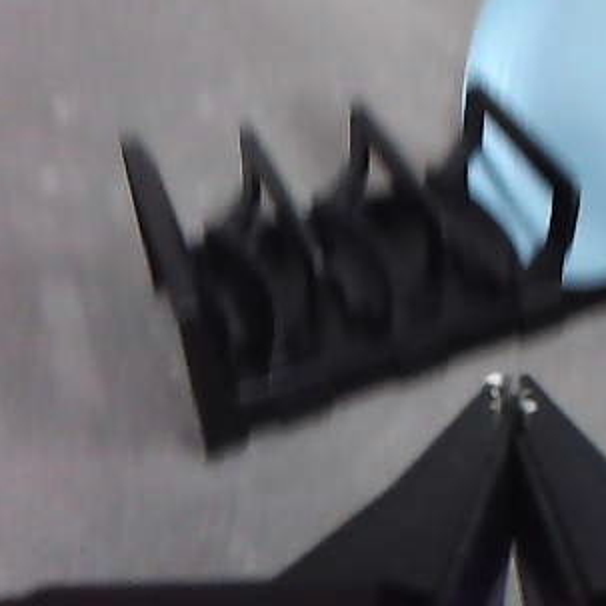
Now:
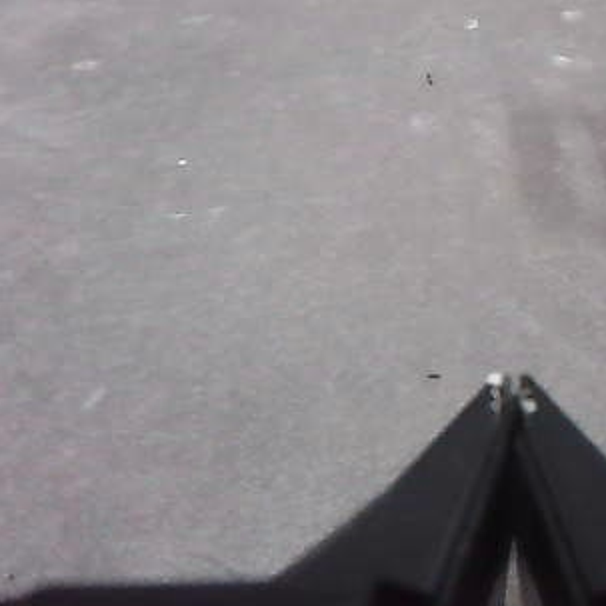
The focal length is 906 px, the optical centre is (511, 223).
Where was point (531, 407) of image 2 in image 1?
on the gripper
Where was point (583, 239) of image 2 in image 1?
[63, 442]
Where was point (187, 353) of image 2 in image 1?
out of view
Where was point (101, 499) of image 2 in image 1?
out of view
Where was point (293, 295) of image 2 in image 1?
out of view
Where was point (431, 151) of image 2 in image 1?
out of view
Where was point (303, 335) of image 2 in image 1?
out of view
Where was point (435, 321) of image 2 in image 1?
out of view
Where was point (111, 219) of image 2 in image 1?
out of view
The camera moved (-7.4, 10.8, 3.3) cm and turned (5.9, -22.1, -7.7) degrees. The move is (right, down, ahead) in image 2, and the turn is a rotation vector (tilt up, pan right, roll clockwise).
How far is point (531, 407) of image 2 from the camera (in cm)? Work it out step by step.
In image 1: it moves with the camera, so can't triangulate
Depth by eye ~ 11.8 cm
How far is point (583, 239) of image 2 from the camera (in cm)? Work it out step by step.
In image 1: (63, 442)
Lens distortion: small
With the camera's turn undone = (63, 442) rotated by (-5.9, 22.1, 7.7) degrees = (409, 479)
Disparity in y = 479 - 239 = 240 px
Pixels from centre = 479 - 223 = 256 px
Depth = (focal length * move down - pixels from centre * move ahead) / disparity = (906 * 10.8 - 256 * 3.3) / 240 = (9784.8 - 844.8) / 240 = 8940 / 240 = 37.2 cm
